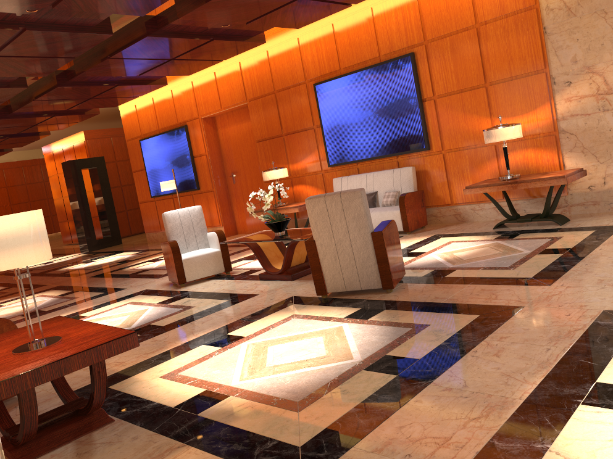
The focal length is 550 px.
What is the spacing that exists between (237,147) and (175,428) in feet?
29.9

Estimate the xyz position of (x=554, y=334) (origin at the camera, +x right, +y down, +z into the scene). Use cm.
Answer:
(146, 62, 324)

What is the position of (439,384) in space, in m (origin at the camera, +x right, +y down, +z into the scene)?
(0.69, 0.80, 2.87)

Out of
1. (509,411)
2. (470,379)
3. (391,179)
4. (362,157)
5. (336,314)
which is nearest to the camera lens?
(509,411)

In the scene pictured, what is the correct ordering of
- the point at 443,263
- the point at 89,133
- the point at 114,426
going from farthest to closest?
the point at 89,133
the point at 443,263
the point at 114,426

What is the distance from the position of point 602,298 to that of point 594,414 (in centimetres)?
161

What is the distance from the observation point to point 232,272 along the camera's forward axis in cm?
743

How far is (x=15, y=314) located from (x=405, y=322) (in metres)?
5.65

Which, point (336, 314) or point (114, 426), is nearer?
point (114, 426)

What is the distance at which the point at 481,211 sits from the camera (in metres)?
7.81

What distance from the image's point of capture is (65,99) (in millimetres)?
10227

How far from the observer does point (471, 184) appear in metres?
7.05

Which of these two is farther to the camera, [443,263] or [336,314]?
[443,263]

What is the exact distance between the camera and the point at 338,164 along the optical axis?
9270 mm

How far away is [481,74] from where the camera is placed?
7336mm

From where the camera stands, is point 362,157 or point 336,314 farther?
point 362,157

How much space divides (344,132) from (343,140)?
145mm

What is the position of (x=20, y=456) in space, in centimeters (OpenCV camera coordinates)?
(-150, 119, 293)

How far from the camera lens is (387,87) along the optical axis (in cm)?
831

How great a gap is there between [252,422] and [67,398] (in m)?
1.31

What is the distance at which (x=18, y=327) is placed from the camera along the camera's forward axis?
253 inches

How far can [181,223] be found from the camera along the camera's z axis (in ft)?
24.3

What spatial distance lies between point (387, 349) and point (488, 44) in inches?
207
